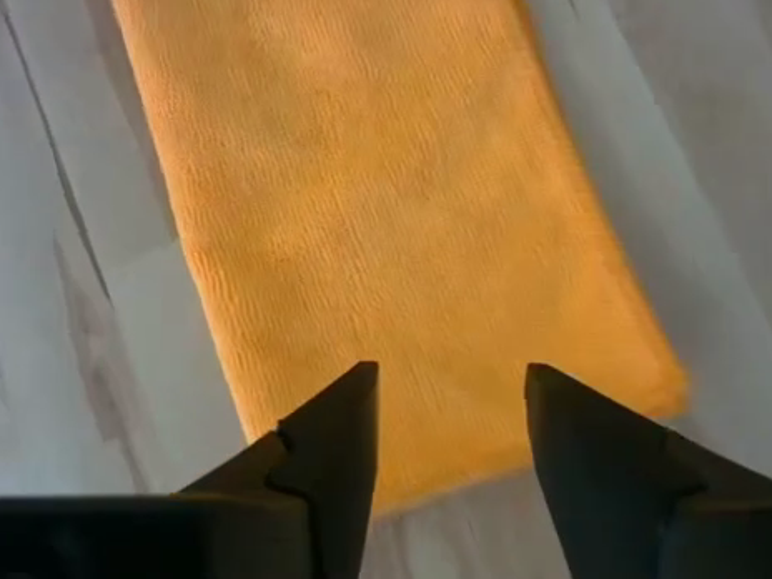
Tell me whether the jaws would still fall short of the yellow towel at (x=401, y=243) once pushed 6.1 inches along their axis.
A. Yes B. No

B.

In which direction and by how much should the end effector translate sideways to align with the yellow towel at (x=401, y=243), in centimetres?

left: 1.1 centimetres

